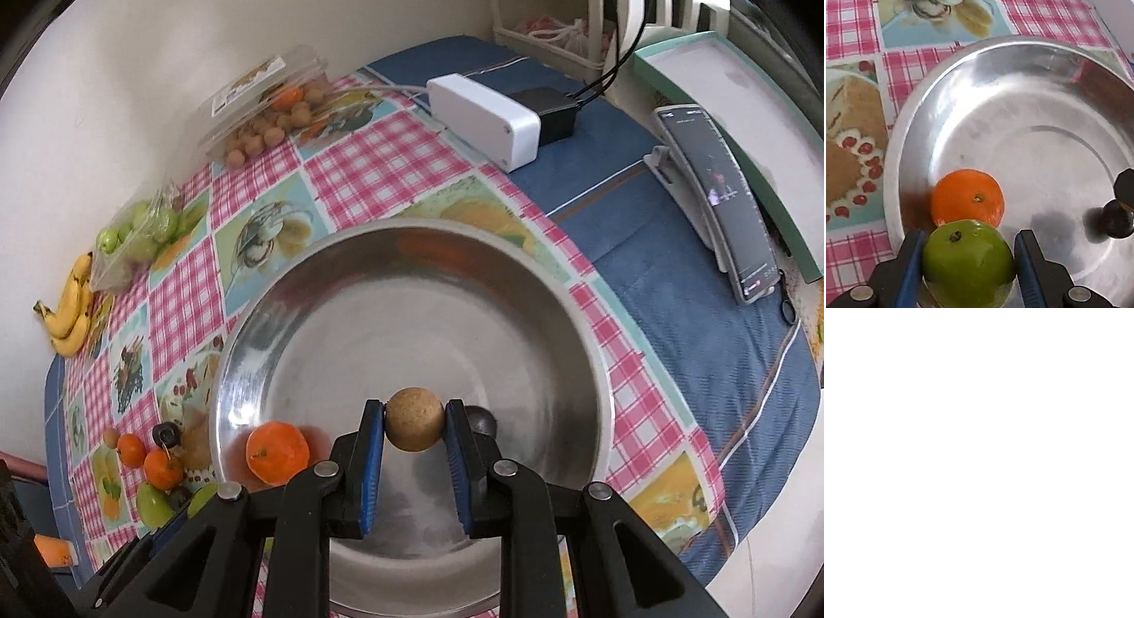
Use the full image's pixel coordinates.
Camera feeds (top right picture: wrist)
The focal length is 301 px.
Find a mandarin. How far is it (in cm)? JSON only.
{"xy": [966, 197], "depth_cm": 15.3}
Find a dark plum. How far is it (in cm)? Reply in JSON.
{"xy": [1118, 222], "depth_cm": 18.7}
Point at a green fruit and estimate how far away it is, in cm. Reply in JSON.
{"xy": [966, 268], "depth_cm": 9.8}
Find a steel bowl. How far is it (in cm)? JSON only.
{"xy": [1060, 87], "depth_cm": 23.5}
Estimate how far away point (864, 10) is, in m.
0.22
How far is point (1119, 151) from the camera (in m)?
0.23
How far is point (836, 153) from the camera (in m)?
0.18
